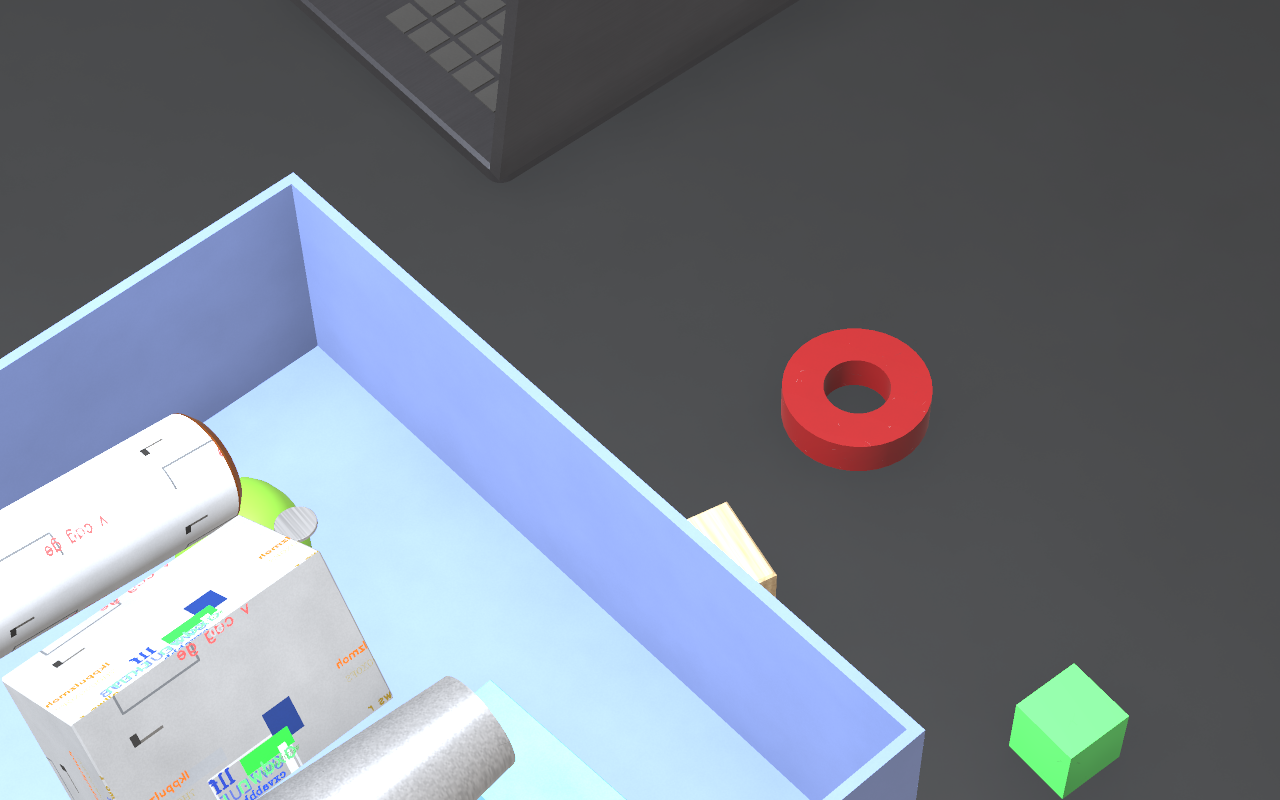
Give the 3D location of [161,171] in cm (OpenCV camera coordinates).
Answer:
(-24.6, -11.7, 143.8)

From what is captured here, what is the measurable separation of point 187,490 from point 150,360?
118 millimetres

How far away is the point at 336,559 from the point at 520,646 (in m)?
0.098

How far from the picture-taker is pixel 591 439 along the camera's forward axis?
117.9 cm

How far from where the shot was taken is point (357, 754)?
1.118m

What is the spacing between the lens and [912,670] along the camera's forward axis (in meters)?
1.248

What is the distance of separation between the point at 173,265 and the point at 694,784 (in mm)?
325

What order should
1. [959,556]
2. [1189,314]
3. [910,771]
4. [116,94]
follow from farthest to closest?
[116,94]
[1189,314]
[959,556]
[910,771]

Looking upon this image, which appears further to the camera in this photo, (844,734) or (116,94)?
(116,94)

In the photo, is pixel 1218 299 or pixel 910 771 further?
pixel 1218 299

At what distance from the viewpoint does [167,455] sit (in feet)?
3.867

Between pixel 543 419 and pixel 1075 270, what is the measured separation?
33.0 centimetres

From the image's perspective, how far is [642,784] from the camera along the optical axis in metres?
1.211

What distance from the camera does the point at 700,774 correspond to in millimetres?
1214

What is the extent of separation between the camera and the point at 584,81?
1.402 m

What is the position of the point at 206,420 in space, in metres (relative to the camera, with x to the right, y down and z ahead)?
(-0.207, 0.010, 1.335)

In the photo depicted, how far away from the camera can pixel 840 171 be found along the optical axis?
1433 mm

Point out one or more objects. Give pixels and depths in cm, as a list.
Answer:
- coin (296, 523): 122.5 cm
